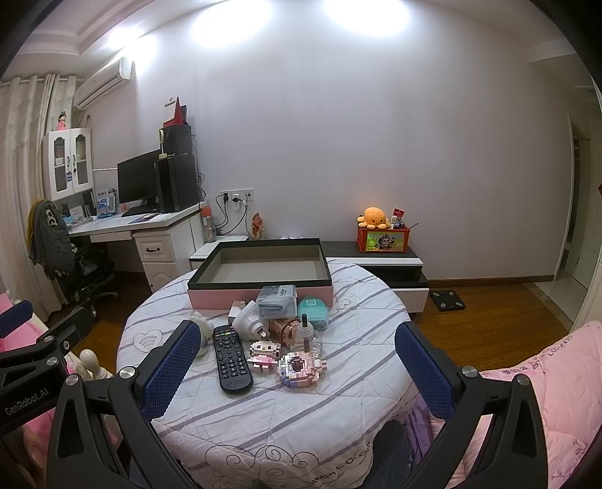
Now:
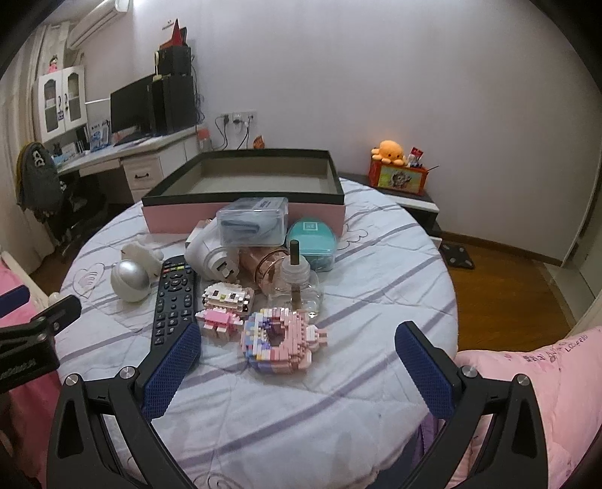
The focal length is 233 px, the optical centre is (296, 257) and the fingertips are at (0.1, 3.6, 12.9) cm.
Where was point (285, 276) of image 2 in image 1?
[299, 334]
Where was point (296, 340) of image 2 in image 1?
[309, 367]
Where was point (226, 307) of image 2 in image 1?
[266, 354]
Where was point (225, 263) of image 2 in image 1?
[262, 329]
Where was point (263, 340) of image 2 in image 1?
[291, 369]
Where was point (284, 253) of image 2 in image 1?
[297, 321]
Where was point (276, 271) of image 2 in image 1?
[294, 332]
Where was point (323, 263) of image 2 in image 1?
[321, 325]
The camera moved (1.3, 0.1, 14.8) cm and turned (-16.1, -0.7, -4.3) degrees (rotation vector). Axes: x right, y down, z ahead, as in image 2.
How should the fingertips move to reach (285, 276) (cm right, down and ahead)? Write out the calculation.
Same point in image 1: (299, 334)
Lens distortion: too large to triangulate
Estimated depth ≈ 17.9 cm
Right of the camera = (x - centre x) × depth / focal length = (285 - 296) × 17.9 / 233 = -0.8 cm
Down from the camera = (y - centre y) × depth / focal length = (276 - 257) × 17.9 / 233 = 1.5 cm
From the fingertips = (right, down, depth) - fingertips = (-0.8, 1.5, 17.9) - (0.1, 3.6, 12.9) = (-0.9, -2.1, 5.0) cm
Between the fingers? no
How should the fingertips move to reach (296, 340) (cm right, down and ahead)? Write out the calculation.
Same point in image 1: (309, 367)
Lens distortion: too large to triangulate
Estimated depth ≈ 15.8 cm
Right of the camera ≈ 0.0 cm
Down from the camera ≈ 5.9 cm
From the fingertips = (right, down, depth) - fingertips = (0.0, 5.9, 15.8) - (0.1, 3.6, 12.9) = (-0.1, 2.3, 2.9) cm
Between the fingers? no
